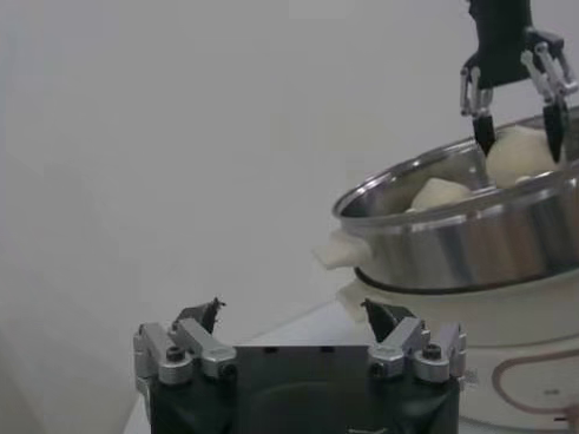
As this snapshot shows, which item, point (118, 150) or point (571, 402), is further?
point (118, 150)

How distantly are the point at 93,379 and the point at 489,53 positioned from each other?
2.582ft

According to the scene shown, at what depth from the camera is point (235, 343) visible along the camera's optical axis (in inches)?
28.37

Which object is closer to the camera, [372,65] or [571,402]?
[571,402]

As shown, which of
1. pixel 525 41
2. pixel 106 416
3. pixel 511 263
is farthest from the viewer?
pixel 106 416

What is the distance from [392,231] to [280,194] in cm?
35.9

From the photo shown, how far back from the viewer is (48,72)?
589 mm

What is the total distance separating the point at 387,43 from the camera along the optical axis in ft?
2.17

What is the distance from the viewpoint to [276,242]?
699 millimetres

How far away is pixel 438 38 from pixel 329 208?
344mm

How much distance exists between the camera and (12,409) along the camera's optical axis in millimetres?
683

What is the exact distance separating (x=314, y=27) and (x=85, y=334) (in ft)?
2.17

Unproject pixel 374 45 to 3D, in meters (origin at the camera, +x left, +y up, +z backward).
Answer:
(-0.142, 0.289, -0.660)

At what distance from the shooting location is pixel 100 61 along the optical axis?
0.60 m

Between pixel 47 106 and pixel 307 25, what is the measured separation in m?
0.44

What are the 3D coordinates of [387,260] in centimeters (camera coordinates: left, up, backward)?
(-9.0, -4.0, -36.2)

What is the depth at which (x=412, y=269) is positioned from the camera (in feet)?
1.13

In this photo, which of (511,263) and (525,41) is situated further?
(525,41)

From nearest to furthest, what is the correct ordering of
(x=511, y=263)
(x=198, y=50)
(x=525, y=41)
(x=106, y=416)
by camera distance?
(x=511, y=263) < (x=525, y=41) < (x=198, y=50) < (x=106, y=416)

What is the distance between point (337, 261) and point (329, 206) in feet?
1.04

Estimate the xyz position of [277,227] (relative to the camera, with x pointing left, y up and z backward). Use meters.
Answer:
(0.022, -0.018, -0.694)

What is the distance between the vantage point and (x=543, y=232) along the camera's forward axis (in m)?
0.29

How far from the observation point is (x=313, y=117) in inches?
26.26
